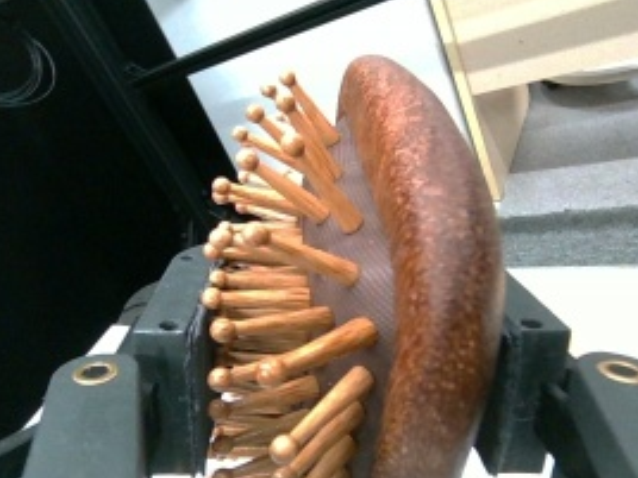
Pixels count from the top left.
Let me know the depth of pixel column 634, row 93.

~5.2 feet

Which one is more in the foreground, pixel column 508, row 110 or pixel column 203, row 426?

Pixel column 203, row 426

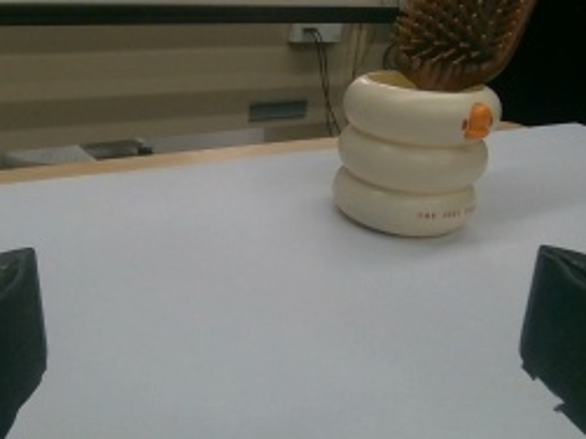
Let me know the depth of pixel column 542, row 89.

~4.2 feet

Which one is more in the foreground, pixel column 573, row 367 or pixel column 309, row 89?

Pixel column 573, row 367

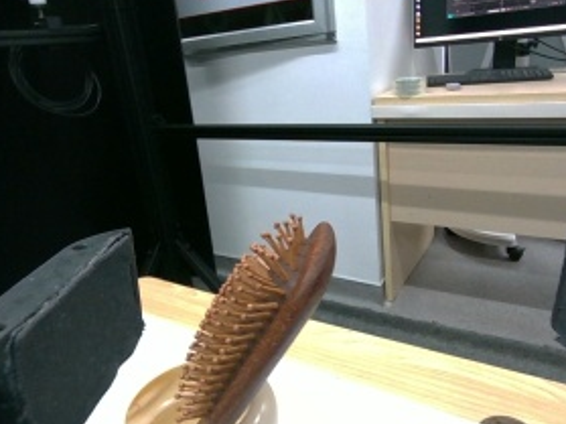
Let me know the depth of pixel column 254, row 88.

~5.0 feet

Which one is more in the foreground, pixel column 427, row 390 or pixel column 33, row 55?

Pixel column 427, row 390

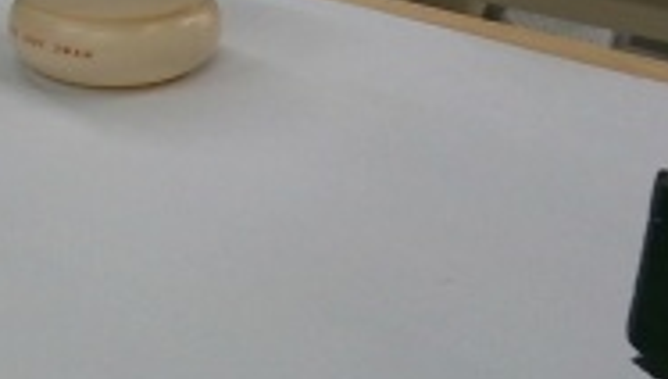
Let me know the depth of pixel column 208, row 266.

~0.8 feet

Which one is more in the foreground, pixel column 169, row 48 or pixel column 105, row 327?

Pixel column 105, row 327

